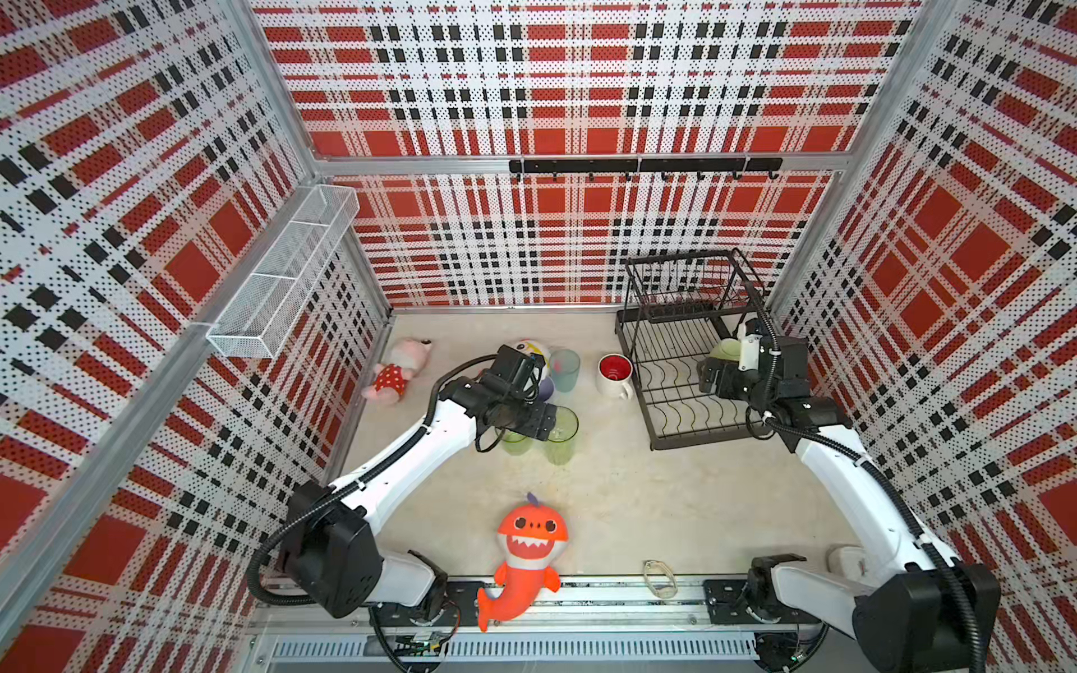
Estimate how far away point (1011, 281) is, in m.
0.612
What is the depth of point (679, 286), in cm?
124.3
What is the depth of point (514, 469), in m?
0.911
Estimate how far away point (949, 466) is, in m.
0.714
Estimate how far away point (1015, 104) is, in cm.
60.3
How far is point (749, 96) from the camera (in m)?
0.825
